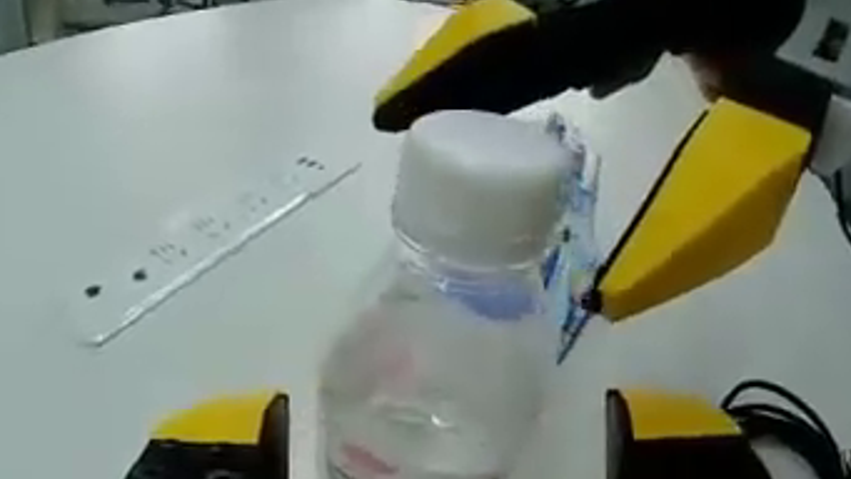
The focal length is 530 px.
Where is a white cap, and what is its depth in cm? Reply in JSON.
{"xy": [477, 195], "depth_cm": 8.8}
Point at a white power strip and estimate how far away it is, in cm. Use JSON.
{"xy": [208, 233], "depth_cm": 33.2}
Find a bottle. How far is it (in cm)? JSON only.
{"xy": [435, 380], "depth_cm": 9.8}
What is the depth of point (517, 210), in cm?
9.0
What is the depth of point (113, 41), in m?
0.690
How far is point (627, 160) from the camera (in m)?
0.597
